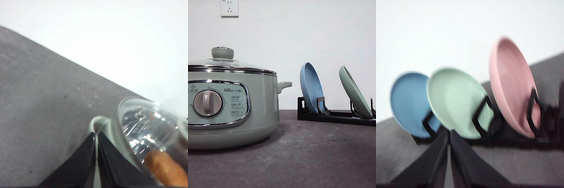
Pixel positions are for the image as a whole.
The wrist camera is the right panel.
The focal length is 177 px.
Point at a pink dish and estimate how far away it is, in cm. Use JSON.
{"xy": [511, 86], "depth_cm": 39.1}
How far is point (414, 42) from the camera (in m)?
0.720
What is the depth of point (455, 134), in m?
0.118
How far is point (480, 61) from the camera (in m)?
0.722
